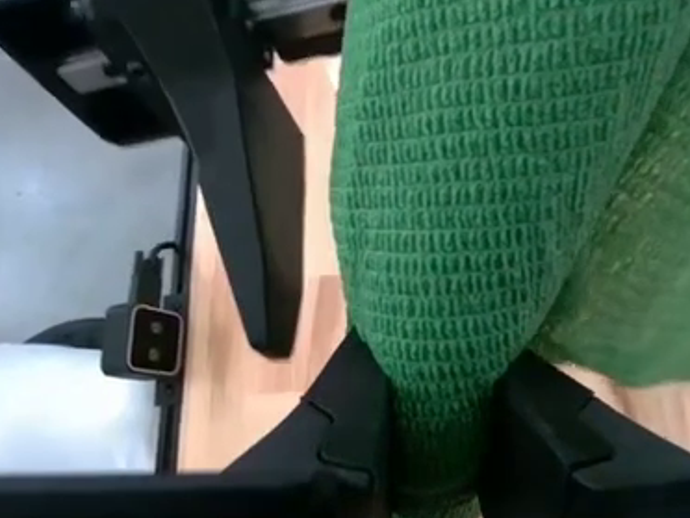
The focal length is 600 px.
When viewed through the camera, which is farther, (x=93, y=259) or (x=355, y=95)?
(x=93, y=259)

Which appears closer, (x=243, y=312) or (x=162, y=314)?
(x=243, y=312)

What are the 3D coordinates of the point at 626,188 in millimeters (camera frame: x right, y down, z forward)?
(41, -10, 85)

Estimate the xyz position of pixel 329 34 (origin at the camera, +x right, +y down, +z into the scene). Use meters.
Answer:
(-0.004, -0.055, 0.146)

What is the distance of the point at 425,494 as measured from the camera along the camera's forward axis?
0.281 ft

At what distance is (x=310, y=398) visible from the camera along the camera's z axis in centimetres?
7.4

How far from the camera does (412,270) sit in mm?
76

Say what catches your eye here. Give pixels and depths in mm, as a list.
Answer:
- bandage (433, 381): 79 mm

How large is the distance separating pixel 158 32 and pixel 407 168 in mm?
72

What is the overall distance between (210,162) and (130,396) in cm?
39.3

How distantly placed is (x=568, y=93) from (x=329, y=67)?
39.0cm

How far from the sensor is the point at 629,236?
0.09m

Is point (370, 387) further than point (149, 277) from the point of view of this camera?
No

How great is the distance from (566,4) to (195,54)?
77 mm

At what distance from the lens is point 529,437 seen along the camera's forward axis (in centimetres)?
6.7

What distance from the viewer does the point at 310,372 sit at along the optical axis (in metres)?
0.38

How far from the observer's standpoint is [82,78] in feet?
0.51

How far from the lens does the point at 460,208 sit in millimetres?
73
